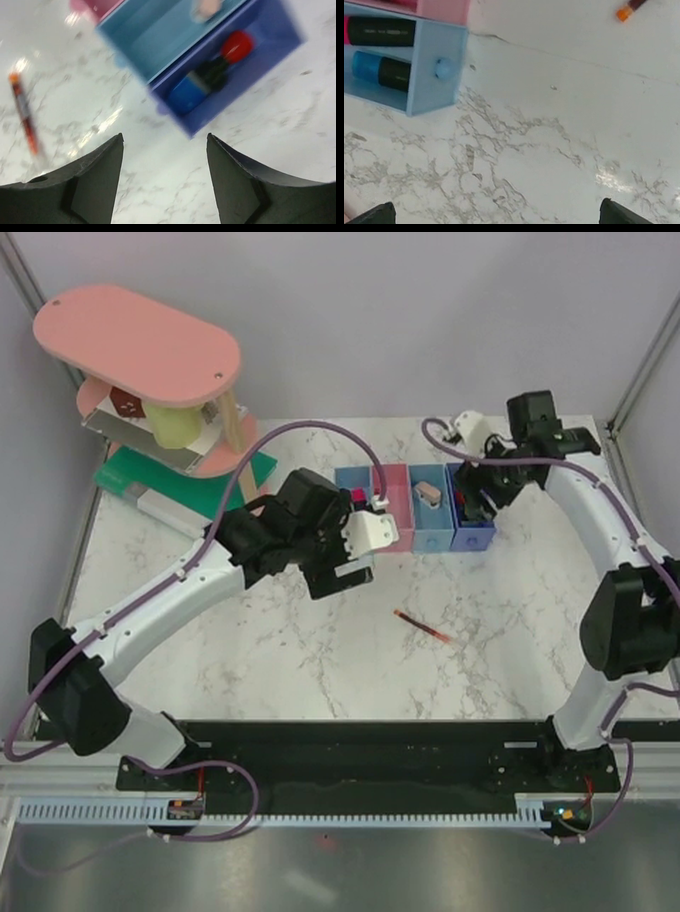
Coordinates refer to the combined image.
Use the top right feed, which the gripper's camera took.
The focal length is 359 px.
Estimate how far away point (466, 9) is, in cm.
32.0
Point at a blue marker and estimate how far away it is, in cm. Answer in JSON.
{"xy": [381, 70], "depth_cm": 34.5}
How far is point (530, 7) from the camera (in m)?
0.305
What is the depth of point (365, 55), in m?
0.351
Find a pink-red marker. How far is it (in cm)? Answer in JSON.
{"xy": [369, 31], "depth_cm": 33.9}
